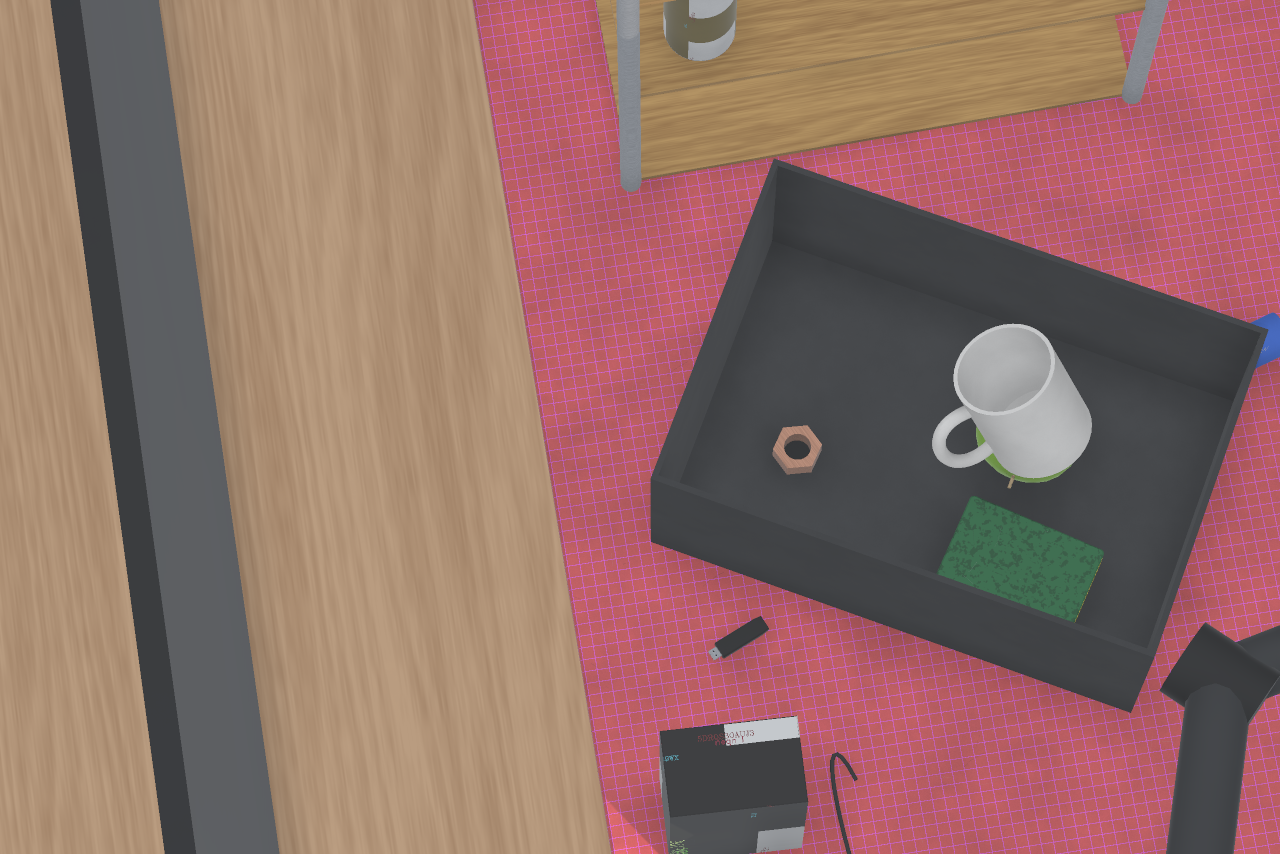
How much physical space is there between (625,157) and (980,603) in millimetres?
453

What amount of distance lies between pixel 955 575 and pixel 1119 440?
0.172 m

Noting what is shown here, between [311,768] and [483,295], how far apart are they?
464 millimetres

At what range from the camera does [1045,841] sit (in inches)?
133.93

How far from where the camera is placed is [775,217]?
11.426 ft

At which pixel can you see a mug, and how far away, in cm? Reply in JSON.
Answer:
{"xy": [1016, 404], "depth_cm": 341.0}

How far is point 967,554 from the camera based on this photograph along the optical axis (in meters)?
3.434

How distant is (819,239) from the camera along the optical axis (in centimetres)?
349.3

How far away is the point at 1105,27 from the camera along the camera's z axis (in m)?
3.582

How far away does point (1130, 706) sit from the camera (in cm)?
341.3

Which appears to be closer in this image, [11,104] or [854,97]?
[854,97]

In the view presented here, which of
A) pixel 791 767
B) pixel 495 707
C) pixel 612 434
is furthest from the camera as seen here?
pixel 495 707

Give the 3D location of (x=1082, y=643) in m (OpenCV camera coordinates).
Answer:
(0.316, 0.155, 3.300)

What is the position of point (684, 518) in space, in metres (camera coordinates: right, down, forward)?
(0.032, 0.067, 3.373)

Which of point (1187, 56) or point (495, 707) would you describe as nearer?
point (1187, 56)

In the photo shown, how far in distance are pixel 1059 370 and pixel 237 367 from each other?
1093 millimetres

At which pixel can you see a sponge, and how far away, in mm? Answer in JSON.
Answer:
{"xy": [1020, 560], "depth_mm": 3433}

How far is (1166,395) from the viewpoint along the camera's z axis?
349.8cm

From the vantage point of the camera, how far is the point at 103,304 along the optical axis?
10.088 feet
